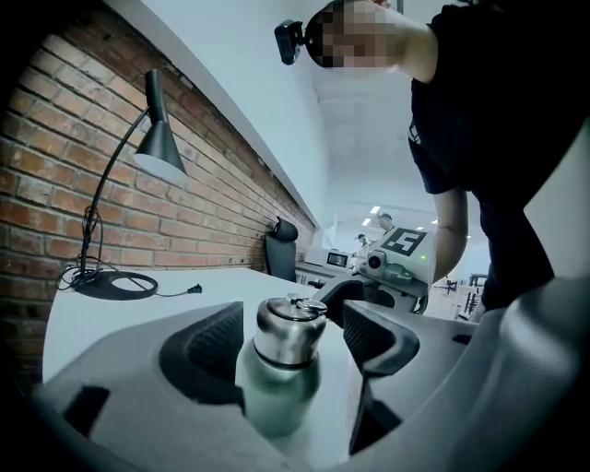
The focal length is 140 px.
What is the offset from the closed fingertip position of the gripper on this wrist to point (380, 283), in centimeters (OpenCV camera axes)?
(10.4, 1.1, 5.5)

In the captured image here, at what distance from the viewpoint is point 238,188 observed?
0.72 metres

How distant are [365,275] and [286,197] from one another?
1239 mm

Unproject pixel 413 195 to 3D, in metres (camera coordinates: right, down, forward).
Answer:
(2.606, -0.889, 2.497)

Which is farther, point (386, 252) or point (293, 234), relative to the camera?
point (293, 234)

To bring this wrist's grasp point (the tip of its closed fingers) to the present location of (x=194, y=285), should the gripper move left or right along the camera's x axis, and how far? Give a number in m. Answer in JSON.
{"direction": "left", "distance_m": 0.323}

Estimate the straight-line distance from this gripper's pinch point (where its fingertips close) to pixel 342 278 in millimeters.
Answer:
101

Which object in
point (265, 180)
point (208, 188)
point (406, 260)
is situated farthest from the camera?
point (265, 180)

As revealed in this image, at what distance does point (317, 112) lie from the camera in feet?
4.89

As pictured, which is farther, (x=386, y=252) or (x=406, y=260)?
(x=386, y=252)

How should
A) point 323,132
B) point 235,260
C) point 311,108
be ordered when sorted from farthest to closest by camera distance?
point 323,132
point 311,108
point 235,260

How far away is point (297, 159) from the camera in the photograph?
1095 mm

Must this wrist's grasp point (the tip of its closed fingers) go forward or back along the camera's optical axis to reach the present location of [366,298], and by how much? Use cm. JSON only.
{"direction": "forward", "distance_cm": 5.5}

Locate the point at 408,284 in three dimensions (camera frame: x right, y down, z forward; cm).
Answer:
(13.7, 5.9, 13.7)

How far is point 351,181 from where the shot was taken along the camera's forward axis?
2.88 metres

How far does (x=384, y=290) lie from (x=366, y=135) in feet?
9.49

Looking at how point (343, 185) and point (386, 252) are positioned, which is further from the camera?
point (343, 185)

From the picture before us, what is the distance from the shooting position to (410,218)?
2.87 meters

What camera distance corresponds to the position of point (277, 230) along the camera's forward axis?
102.8cm

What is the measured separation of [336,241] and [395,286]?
3.58 meters

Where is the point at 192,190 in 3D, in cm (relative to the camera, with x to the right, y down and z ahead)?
(-41.6, -18.2, 46.7)

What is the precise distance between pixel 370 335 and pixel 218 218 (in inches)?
28.12

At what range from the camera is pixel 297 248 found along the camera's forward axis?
191.5cm

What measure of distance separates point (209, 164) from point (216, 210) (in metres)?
0.21

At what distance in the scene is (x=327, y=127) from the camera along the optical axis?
209.8cm

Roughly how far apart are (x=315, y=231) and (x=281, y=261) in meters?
1.88

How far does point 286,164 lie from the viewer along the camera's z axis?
0.92 metres
